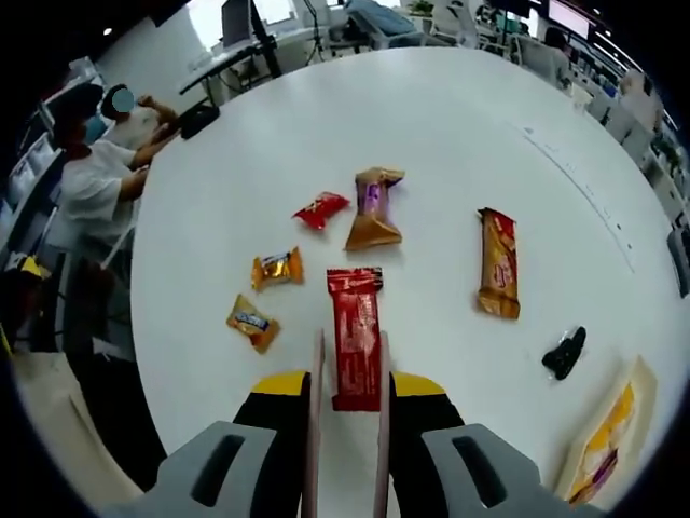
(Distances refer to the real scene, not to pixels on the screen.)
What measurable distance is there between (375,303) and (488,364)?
91 mm

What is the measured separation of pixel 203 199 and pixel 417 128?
0.892ft

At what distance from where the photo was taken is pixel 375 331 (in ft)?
0.45

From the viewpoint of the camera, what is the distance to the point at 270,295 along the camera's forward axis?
16.7 centimetres

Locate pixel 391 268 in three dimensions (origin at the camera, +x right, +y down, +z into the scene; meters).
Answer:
(0.031, 0.001, 0.162)

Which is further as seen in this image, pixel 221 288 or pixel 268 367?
pixel 221 288

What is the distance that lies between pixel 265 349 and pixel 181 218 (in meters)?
0.20

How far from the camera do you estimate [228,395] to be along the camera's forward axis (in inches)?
5.44

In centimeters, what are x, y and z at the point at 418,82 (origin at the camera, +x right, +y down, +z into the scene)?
(12.2, -32.3, 28.9)

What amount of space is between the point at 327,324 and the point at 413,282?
6.6 cm

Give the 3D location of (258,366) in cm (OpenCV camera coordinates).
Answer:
(-6.6, 7.2, 14.6)

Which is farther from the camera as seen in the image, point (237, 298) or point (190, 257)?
point (190, 257)

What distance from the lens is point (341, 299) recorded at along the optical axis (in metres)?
0.15

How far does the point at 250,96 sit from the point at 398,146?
0.39m

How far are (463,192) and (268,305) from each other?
19.0 centimetres

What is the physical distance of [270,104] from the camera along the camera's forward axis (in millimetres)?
316

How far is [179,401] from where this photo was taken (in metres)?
0.14

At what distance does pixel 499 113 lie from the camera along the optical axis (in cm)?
23.4

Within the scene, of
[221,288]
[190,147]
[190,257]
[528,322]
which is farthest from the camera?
[190,147]

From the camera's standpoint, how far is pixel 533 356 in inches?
4.64

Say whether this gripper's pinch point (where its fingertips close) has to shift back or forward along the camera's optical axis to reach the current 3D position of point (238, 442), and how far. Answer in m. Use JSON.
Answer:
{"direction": "back", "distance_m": 0.081}

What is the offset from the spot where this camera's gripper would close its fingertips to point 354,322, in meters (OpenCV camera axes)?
(-0.008, -0.021, 0.012)

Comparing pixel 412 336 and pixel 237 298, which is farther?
pixel 237 298

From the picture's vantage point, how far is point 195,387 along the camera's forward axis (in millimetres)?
142

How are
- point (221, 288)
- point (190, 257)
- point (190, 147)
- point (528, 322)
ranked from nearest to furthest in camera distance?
1. point (528, 322)
2. point (221, 288)
3. point (190, 257)
4. point (190, 147)

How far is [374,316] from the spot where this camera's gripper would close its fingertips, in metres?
0.03

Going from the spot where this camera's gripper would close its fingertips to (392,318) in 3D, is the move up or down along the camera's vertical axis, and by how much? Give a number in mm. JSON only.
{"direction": "up", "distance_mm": 21}
